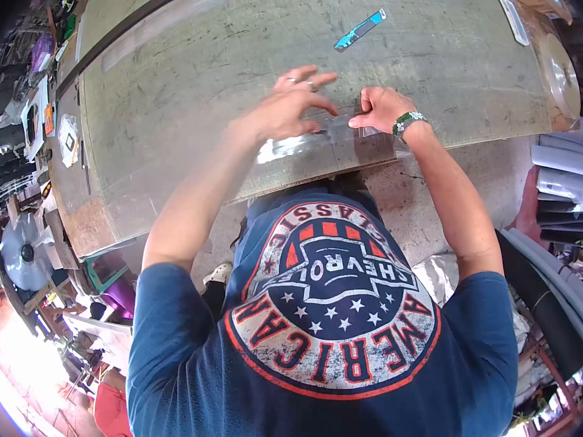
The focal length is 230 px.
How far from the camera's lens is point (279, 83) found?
12.39 inches

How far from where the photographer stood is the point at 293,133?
12.27 inches

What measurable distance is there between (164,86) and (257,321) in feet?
1.628

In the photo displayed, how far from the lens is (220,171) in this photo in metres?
0.279

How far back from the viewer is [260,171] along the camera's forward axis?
0.436 meters

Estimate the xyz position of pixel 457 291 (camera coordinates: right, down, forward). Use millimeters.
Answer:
(231, 103, 237)

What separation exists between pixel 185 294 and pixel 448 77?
644 mm

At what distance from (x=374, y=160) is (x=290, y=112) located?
215mm

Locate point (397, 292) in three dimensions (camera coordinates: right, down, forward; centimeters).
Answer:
(10.9, 7.7, 20.6)

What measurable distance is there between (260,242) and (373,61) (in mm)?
409

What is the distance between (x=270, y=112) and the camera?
28.0 cm

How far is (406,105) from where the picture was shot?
295 mm

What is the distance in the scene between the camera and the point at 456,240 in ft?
0.882

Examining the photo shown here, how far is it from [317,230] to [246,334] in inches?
5.87

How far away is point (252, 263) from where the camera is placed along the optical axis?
1.036ft

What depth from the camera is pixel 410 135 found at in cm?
28.0

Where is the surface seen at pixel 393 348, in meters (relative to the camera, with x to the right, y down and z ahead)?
(0.081, 0.105, 0.143)
